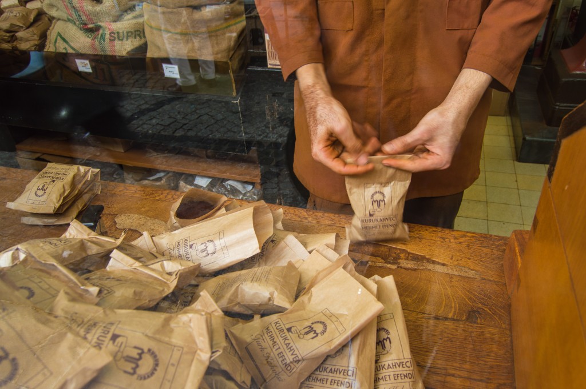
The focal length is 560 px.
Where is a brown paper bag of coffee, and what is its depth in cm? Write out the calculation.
Location: (220, 237)
Edges: (159, 252), (272, 223)
Apparent span = sqrt((272 - 159)^2 + (252 - 223)^2) = 117 px
True span ≈ 17.5 cm
Distance = focal length * true span / apparent span = 560 * 17.5 / 117 = 83.8 cm
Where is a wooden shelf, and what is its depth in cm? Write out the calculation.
Location: (146, 158)
Edges: (18, 144), (259, 172)
Apparent span = sqrt((259 - 18)^2 + (172 - 144)^2) = 243 px
True span ≈ 62.8 cm
Distance = focal length * true span / apparent span = 560 * 62.8 / 243 = 144.7 cm
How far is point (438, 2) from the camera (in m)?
0.874
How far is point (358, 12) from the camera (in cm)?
89.8
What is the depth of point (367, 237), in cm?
92.5
